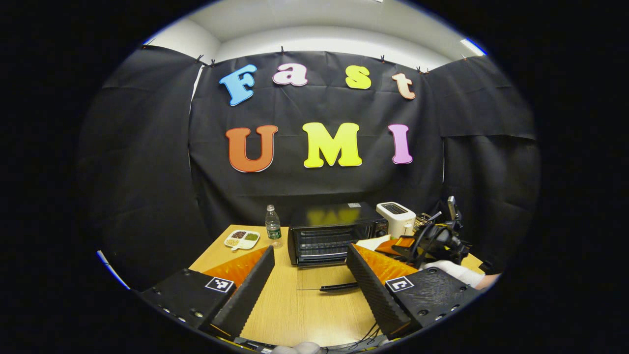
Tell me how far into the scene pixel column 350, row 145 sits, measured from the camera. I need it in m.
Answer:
0.842 meters
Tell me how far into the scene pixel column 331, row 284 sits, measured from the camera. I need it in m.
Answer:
0.378 meters
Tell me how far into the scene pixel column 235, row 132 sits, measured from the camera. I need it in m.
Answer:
0.761 meters
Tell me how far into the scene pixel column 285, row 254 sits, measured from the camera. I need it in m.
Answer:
0.546 meters
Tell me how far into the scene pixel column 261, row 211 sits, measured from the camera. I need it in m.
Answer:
0.836 meters
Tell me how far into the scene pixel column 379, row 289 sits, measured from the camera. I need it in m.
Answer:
0.065 meters
